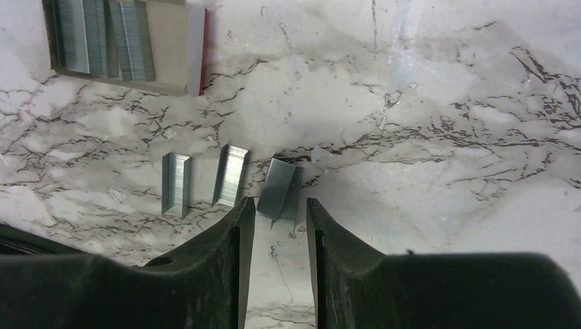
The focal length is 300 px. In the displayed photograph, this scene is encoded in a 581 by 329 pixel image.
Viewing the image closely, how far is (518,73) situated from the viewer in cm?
12.4

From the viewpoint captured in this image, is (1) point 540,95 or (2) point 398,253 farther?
(2) point 398,253

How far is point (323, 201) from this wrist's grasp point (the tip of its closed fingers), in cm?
2.3

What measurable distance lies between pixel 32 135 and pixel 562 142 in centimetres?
27.4

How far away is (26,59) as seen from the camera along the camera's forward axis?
15.4 cm

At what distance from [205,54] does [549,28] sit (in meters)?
0.145

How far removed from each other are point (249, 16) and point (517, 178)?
14.5cm

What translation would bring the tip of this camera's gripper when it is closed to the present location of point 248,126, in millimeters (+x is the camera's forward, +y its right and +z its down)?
(0, -17, -39)

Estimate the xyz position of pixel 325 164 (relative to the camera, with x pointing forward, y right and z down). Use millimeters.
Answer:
(150, 17, -1)

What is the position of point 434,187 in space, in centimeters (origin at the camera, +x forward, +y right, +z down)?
(14.6, 7.0, 1.1)

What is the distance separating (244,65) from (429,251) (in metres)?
0.135

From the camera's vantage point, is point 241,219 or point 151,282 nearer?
point 151,282

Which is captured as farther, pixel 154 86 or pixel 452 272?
pixel 154 86

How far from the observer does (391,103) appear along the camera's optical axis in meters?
0.136

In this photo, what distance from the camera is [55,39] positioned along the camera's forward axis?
0.139 metres

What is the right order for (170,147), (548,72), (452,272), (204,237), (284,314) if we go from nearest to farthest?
(452,272)
(204,237)
(548,72)
(170,147)
(284,314)

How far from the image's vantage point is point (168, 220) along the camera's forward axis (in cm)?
17.7

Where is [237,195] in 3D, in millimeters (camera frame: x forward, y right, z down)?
(163, -30, 16)

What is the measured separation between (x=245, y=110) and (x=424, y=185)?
0.315 ft

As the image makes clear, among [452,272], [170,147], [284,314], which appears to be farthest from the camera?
[284,314]

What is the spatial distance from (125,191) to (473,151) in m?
0.188

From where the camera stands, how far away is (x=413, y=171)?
145mm

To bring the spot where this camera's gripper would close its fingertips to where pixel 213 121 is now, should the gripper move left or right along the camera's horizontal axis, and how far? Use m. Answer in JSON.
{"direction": "left", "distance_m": 0.035}

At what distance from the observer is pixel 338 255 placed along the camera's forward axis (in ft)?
0.251

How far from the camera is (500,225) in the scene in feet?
0.486

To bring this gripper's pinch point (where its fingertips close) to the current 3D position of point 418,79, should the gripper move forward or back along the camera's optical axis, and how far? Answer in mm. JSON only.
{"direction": "back", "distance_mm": 18}

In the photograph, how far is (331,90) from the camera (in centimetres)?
13.8
